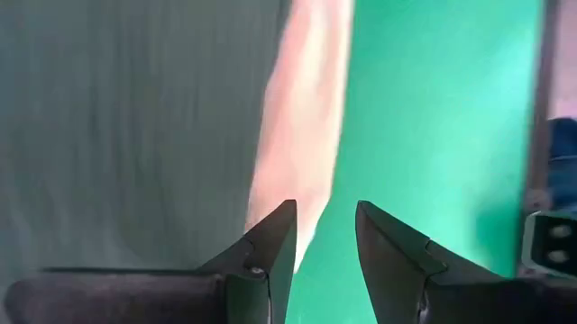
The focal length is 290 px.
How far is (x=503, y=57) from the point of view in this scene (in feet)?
0.802

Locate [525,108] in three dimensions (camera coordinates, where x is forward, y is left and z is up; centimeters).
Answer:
(24.4, -19.8, 4.8)

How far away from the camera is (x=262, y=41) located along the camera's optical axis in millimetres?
209

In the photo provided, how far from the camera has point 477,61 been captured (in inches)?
9.47

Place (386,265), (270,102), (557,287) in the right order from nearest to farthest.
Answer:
1. (557,287)
2. (386,265)
3. (270,102)

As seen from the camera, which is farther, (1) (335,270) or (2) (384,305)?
(1) (335,270)

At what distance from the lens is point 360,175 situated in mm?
219

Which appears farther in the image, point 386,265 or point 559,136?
point 559,136

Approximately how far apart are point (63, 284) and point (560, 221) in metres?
0.298

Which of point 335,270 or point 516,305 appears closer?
point 516,305

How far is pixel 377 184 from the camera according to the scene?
22.0 cm

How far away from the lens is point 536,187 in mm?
240

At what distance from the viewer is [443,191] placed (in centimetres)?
22.8

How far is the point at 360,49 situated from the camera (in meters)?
0.225

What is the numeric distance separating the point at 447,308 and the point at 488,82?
0.253 metres

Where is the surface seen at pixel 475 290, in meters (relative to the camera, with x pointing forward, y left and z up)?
(0.043, -0.028, -0.019)

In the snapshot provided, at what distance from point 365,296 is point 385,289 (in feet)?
0.504

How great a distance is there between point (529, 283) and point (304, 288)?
0.618ft

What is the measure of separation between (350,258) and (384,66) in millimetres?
150

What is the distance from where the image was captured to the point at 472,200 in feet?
0.759

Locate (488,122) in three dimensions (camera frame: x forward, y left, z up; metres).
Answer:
(0.238, -0.162, 0.035)

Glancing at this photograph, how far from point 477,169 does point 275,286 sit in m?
0.230

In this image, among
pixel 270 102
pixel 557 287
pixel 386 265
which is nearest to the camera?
pixel 557 287
